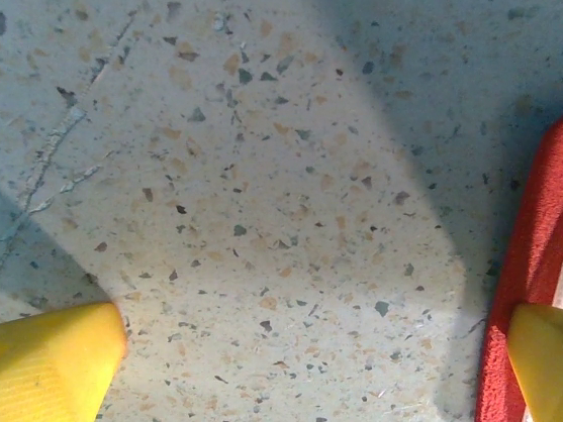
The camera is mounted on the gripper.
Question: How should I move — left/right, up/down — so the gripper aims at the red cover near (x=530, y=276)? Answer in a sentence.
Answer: Before approaching the red cover near (x=530, y=276), the arm must first move 49 millimetres right and 14 millimetres up.

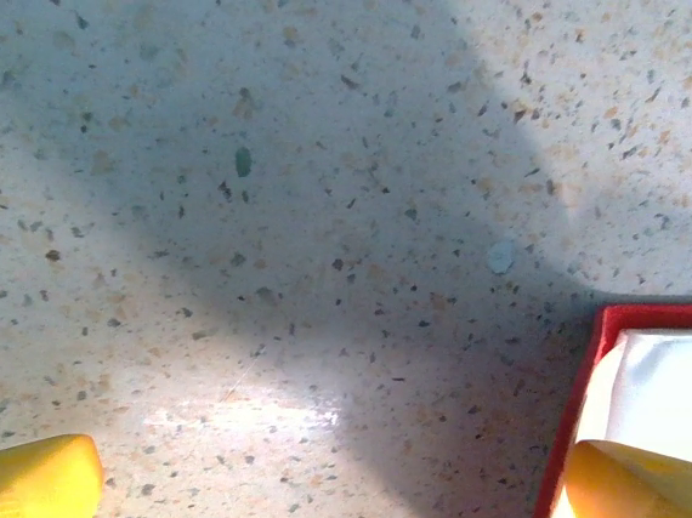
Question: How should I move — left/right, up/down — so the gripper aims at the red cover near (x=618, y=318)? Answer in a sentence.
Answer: Before approaching the red cover near (x=618, y=318), the arm must first move 76 millimetres right and 10 millimetres up.

